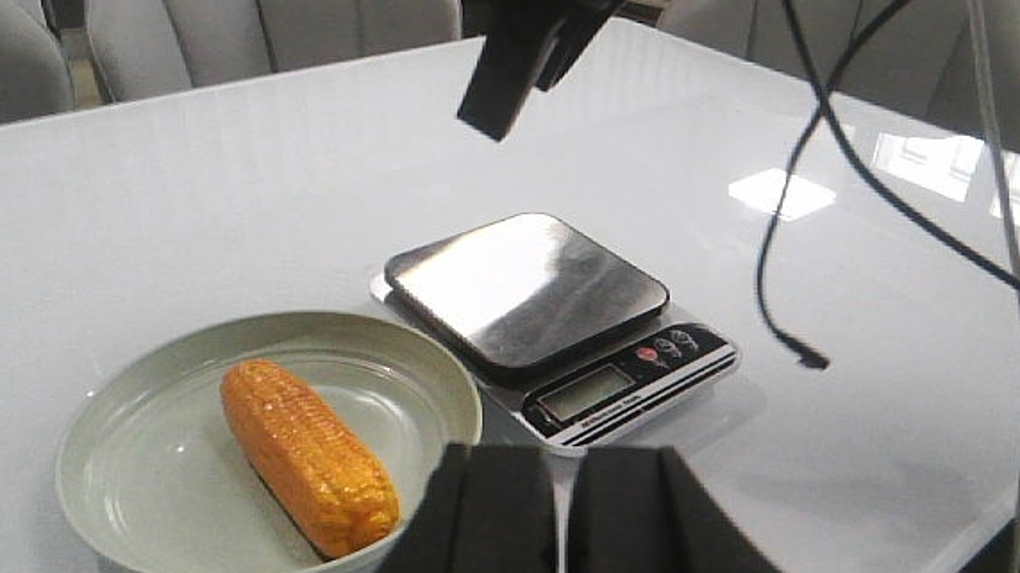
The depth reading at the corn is 38.6 cm.
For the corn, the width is 4.2 cm.
